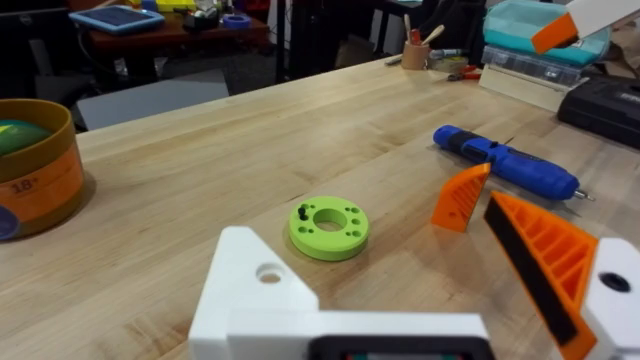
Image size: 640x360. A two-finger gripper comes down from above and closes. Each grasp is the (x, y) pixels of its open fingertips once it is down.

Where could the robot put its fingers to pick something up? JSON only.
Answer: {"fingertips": [[443, 176], [489, 198]]}

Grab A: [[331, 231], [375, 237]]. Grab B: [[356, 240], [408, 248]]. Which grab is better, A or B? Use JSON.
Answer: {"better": "A", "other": "finger_hits_object"}

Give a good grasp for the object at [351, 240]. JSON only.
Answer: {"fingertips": [[278, 243], [328, 227]]}

